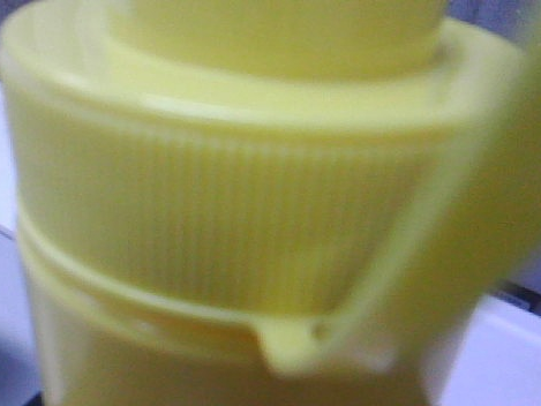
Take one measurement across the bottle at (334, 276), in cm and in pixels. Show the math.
Actual size ≈ 5.8 cm
Opposite edges: (27, 276), (506, 276)
Size in the image = 506 − 27 = 479 px
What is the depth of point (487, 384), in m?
0.28
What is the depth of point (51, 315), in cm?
6.6
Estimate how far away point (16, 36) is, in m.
0.06
